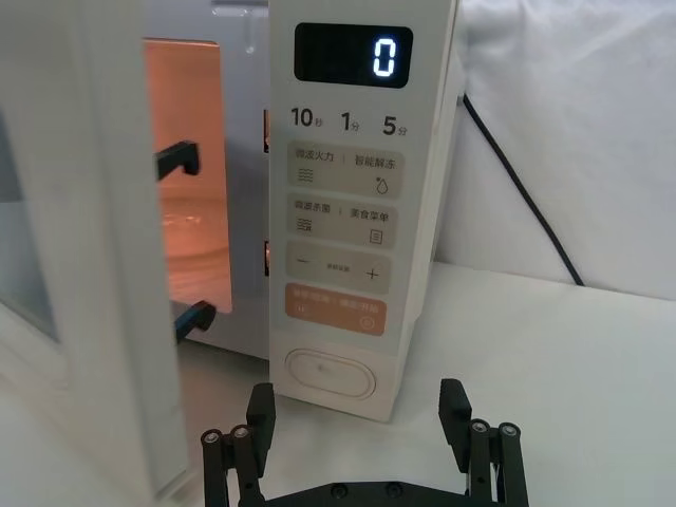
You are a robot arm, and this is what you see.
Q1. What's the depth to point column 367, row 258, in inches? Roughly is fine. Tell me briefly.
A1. Roughly 8 inches.

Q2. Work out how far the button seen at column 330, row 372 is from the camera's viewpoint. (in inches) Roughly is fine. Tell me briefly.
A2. Maybe 10 inches.

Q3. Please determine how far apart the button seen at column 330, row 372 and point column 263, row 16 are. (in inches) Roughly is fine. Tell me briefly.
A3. I get 8 inches.

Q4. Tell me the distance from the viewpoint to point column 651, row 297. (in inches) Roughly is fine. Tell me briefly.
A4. Its depth is about 18 inches.

